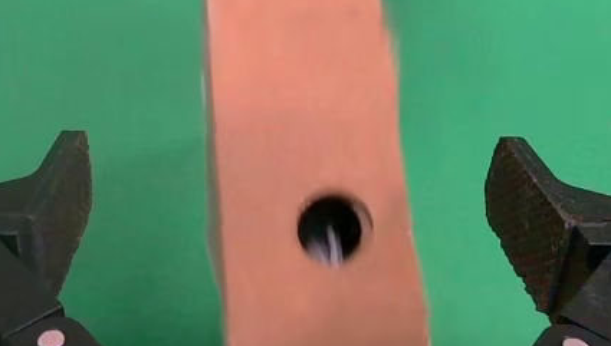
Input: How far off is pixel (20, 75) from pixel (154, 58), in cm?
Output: Approximately 9.3 centimeters.
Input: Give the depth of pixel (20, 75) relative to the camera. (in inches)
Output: Approximately 16.2 inches.
